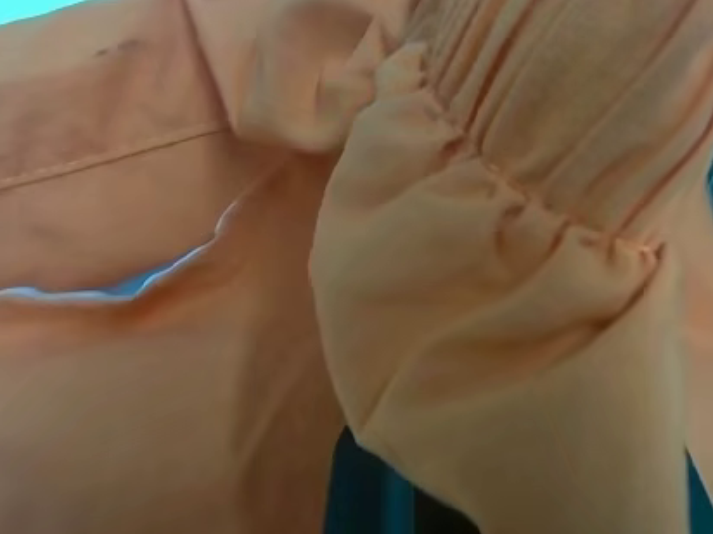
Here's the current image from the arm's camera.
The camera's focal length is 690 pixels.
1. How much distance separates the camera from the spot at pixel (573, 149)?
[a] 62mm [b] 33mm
[a]
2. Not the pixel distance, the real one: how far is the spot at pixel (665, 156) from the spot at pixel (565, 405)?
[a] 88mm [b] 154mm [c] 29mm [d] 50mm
[c]
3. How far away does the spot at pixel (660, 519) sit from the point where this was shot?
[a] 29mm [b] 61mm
[b]
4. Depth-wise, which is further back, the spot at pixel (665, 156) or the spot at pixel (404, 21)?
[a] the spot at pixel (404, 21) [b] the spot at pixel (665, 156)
[a]
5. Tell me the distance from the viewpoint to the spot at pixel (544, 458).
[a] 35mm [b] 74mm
[b]
